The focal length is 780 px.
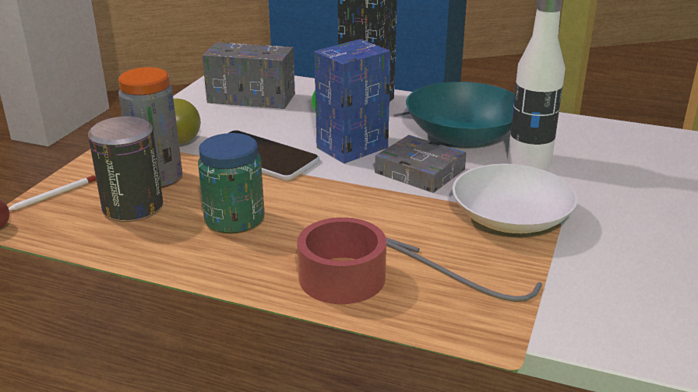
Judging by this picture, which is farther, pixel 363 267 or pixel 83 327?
pixel 83 327

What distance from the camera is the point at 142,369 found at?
1.991 metres

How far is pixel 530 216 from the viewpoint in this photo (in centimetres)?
94.6

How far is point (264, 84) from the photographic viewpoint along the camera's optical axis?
122.7 cm

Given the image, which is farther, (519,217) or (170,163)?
(170,163)

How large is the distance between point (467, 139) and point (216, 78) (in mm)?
421

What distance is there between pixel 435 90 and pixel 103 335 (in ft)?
4.341

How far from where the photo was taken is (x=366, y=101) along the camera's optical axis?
3.466 ft

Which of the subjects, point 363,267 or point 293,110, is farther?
point 293,110

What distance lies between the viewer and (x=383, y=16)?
1161 millimetres

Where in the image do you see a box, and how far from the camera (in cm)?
(420, 162), 102.0 cm

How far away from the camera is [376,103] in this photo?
1070 mm

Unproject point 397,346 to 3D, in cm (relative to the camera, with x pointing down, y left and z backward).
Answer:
(39.8, -12.9, -206.6)

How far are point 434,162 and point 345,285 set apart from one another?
0.288 metres

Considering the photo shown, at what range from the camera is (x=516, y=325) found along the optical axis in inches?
30.47

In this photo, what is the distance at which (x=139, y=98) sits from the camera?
3.115ft

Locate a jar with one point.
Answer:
(231, 183)

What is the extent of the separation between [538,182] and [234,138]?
0.383 metres

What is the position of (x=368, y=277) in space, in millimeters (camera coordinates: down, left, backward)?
(83, -20, -798)
